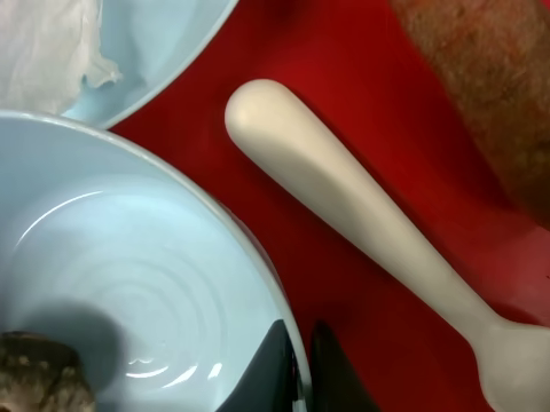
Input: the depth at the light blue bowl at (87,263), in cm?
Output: 11.1 centimeters.
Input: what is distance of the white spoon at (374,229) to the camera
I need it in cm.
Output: 10.6 centimeters.
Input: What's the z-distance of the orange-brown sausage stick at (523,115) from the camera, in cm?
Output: 7.9 centimeters.
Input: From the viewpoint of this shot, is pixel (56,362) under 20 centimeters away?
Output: Yes.
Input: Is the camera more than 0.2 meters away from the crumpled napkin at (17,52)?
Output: No.
